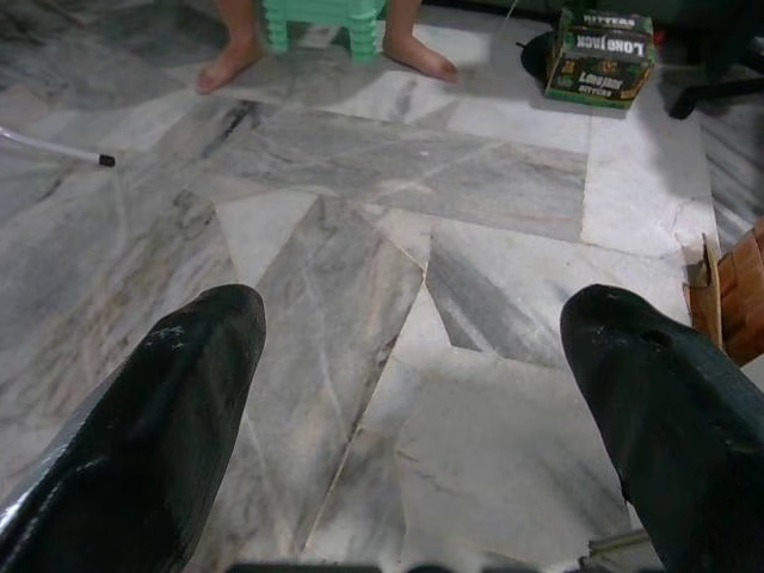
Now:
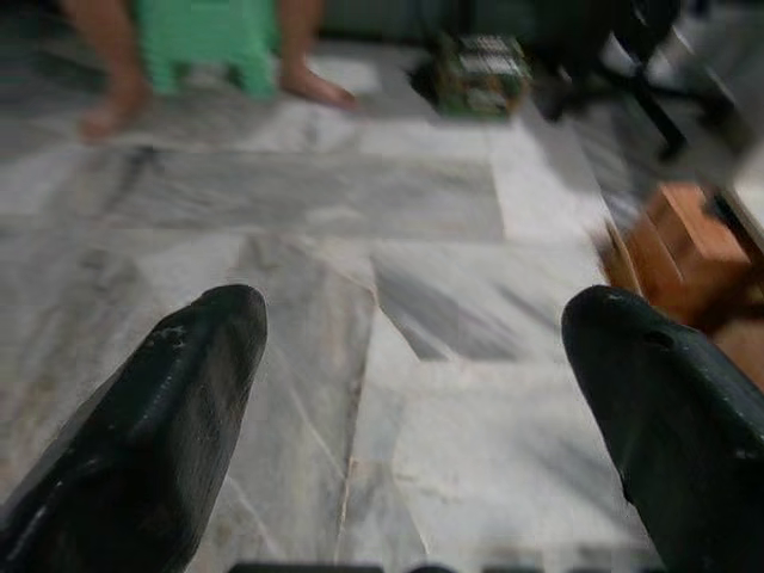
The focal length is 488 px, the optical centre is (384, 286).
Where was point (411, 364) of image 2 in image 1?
[441, 348]
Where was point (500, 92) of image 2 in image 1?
[617, 78]
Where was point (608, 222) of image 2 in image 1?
[706, 235]
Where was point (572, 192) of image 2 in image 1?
[675, 198]
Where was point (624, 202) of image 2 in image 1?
[740, 217]
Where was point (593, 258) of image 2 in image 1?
[677, 272]
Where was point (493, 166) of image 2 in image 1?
[589, 158]
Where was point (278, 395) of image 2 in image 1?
[307, 351]
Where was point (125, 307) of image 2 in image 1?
[197, 245]
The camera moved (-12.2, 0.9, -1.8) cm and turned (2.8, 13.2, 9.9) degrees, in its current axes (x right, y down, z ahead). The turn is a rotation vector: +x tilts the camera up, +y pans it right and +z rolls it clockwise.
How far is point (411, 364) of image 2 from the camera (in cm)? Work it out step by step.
Same point in image 1: (441, 348)
Lens distortion: small
With the camera's turn undone = (441, 348) rotated by (-2.8, -13.2, -9.9) degrees = (341, 371)
Shift in x = 341 − 411 = -70 px
Pixels from centre = 341 − 384 = -43 px
Depth = (focal length × move right − pixels from centre × move ahead) ÷ shift = (488 × (-12.2) − (-43) × (-1.8)) ÷ (-70) = (-5953.6 − 77.4) ÷ (-70) = -6031 ÷ (-70) = 86.2 cm
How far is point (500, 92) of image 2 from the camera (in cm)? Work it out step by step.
Same point in image 1: (617, 78)
Lens distortion: small
With the camera's turn undone = (617, 78) rotated by (-2.8, -13.2, -9.9) degrees = (455, 94)
Shift in x = 455 − 500 = -45 px
Pixels from centre = 455 − 384 = 71 px
Depth = (focal length × move right − pixels from centre × move ahead) ÷ shift = (488 × (-12.2) − 71 × (-1.8)) ÷ (-45) = (-5953.6 − (-127.8)) ÷ (-45) = -5825.8 ÷ (-45) = 129.5 cm
